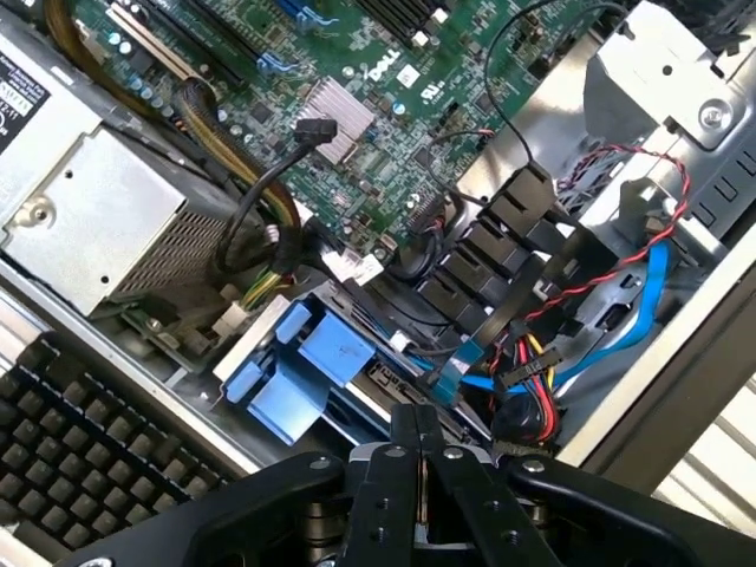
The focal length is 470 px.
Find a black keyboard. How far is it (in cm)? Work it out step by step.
Location: (88, 467)
Edge pixels: (29, 544), (131, 405)
Apparent span = √((131 − 29)² + (544 − 405)²) = 172 px
Real span ≈ 11.8 cm
Distance from the camera = focal length × real span / apparent span = 470 × 11.8 / 172 = 32.2 cm
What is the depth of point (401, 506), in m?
0.084
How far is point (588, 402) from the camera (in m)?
0.200
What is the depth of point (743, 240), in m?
0.191
